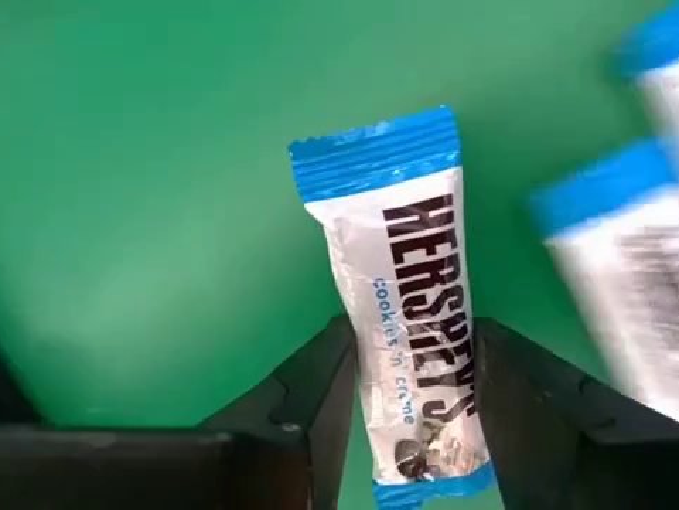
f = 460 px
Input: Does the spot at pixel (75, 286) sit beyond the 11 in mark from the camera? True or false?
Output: false
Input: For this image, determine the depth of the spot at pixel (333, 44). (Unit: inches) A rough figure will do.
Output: about 5 in
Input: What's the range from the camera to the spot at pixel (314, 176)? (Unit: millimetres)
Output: about 90 mm
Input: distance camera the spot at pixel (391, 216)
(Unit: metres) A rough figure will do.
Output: about 0.09 m
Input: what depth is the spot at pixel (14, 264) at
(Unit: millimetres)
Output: about 147 mm
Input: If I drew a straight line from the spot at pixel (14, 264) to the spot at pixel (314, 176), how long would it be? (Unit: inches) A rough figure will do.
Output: about 5 in
